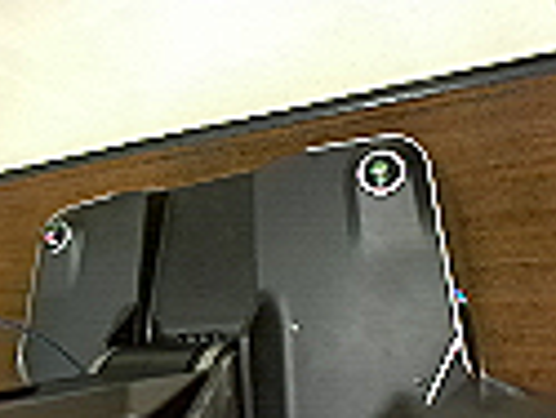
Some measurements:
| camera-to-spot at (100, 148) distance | 104.1 cm. |
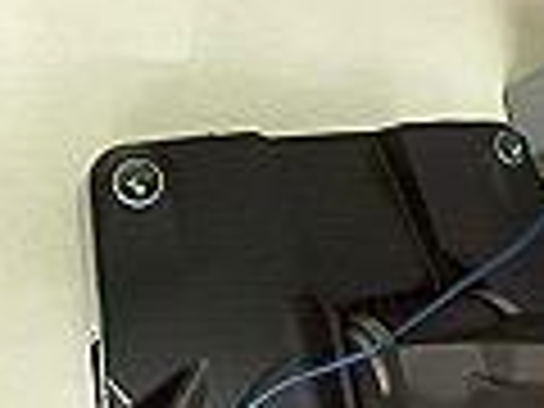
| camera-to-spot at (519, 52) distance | 112.2 cm. |
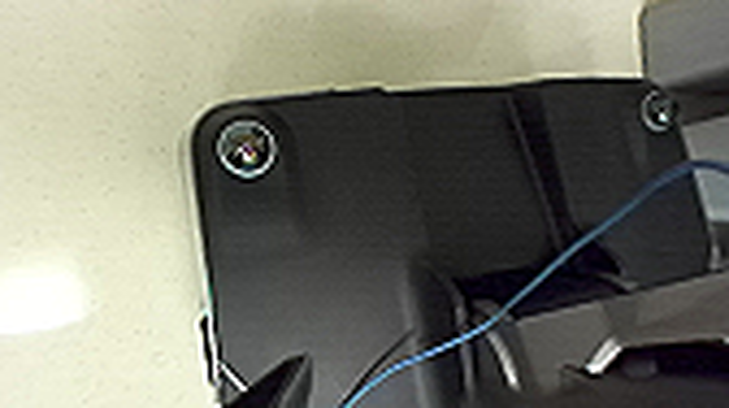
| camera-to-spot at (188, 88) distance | 63.4 cm. |
